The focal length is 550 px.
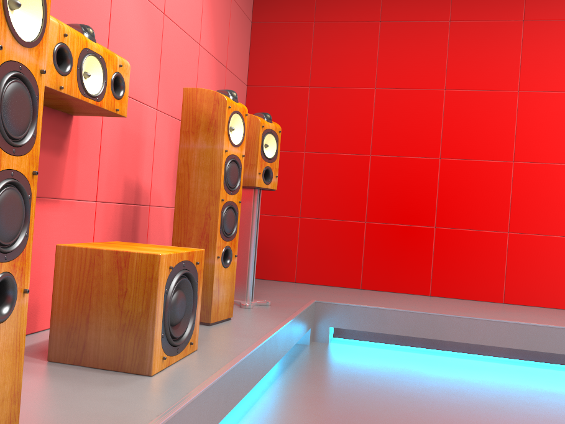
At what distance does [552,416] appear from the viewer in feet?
7.47

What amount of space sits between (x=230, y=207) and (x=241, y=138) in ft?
1.05

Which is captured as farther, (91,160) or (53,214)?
(91,160)

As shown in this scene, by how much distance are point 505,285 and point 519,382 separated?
1210 mm

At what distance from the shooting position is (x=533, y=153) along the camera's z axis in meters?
3.84

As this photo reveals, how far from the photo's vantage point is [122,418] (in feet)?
4.20

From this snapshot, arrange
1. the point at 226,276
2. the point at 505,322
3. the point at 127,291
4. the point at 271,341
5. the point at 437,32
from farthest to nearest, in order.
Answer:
the point at 437,32
the point at 505,322
the point at 226,276
the point at 271,341
the point at 127,291

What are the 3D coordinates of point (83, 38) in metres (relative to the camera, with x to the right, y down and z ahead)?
(-0.66, -0.57, 1.82)

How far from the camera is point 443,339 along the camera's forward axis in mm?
3184

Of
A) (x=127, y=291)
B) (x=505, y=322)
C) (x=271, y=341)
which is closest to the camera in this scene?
(x=127, y=291)

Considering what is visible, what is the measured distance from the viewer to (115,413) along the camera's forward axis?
1312 millimetres

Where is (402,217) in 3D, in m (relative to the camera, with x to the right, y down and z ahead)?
(0.88, 0.04, 4.03)

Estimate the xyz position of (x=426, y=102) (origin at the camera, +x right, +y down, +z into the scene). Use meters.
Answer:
(1.05, -0.80, 4.02)

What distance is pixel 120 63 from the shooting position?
2.05 meters

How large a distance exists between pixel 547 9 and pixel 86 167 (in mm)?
3329

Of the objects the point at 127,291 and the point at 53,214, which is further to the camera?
the point at 53,214

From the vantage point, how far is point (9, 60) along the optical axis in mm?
1070

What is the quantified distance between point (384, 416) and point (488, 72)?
275cm

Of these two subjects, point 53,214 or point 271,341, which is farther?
point 271,341

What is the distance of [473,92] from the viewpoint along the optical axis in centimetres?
395

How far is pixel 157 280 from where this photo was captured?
1615 millimetres

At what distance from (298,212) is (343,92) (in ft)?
3.17

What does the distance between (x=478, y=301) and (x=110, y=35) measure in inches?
117
